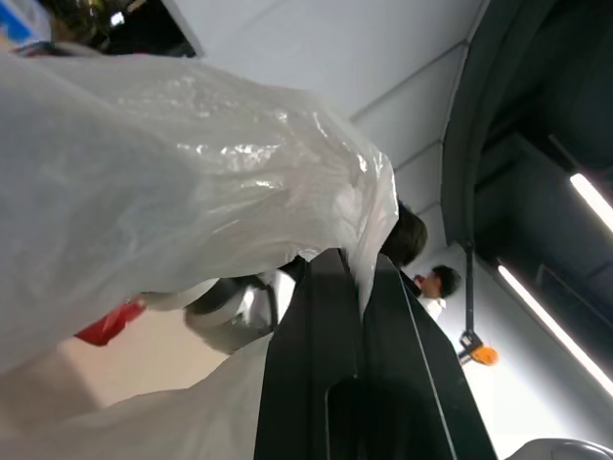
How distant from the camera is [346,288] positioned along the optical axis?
0.239 feet

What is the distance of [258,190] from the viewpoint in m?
0.113

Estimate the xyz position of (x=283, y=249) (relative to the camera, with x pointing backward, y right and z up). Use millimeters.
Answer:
(-117, -7, -6)

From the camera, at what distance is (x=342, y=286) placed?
0.240 ft

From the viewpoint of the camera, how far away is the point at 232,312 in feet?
0.955

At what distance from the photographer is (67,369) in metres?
0.282

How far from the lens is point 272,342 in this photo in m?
0.065

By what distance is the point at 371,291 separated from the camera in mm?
71

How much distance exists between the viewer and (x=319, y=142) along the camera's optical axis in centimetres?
10.9

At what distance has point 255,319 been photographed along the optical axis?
0.309 metres
